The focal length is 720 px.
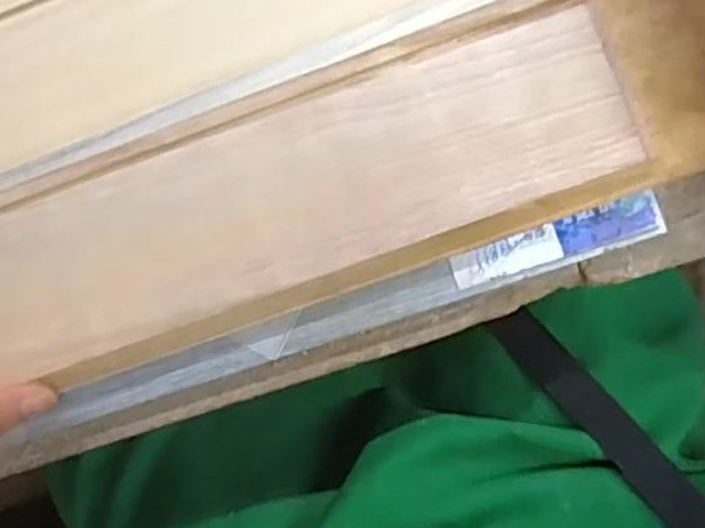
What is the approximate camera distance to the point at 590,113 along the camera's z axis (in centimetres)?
33.6

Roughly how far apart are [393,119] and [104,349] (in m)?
0.180

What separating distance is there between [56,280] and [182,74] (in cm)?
11.9

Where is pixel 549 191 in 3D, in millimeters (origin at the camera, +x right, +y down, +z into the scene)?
(92, -35, 340)

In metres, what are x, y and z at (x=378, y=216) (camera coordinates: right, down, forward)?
(0.012, -0.023, 0.344)

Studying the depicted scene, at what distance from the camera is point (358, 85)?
343 millimetres

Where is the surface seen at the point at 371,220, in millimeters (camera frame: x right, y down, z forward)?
(9, -21, 345)

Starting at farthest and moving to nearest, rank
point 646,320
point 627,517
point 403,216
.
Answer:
point 646,320, point 627,517, point 403,216

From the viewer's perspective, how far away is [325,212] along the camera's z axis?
345 mm

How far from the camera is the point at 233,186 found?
34.4cm

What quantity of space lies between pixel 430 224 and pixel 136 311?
14.8 centimetres

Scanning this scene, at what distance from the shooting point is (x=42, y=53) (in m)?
0.356

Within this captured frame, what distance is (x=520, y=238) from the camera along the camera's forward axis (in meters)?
0.357

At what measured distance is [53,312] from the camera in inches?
13.91

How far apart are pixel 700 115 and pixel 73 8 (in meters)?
0.311

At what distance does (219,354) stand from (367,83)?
153 mm

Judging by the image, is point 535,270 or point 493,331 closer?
point 535,270

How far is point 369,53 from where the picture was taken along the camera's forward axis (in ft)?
1.134

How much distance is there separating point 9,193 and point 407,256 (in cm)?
20.1

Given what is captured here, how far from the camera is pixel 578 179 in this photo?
339 millimetres

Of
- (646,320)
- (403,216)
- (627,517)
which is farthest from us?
(646,320)

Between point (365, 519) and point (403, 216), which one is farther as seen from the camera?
point (365, 519)
